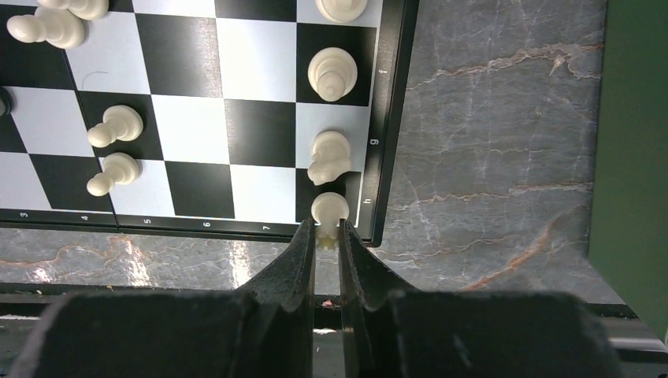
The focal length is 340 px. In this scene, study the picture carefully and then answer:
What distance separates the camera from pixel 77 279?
0.729ft

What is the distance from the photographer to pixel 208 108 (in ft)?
0.49

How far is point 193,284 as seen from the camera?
223 mm

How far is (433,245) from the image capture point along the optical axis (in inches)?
8.06

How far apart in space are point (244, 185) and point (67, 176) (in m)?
0.09

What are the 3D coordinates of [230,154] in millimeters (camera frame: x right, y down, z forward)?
(-48, -16, 159)

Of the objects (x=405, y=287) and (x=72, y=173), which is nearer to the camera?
(x=405, y=287)

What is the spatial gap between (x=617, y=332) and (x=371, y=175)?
22.7 cm

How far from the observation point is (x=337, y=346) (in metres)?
0.25

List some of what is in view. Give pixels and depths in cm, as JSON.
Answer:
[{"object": "white knight", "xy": [329, 156], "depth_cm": 14.1}]

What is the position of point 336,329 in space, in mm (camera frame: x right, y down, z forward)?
(3, 100, 242)

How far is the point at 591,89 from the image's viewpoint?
15.9cm

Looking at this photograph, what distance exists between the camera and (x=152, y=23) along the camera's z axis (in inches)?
5.20

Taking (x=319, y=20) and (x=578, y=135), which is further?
(x=578, y=135)

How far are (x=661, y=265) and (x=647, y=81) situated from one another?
0.08 m

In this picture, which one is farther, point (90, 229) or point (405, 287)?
point (90, 229)

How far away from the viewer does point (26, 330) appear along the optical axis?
24.5 cm

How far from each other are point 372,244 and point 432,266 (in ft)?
0.17
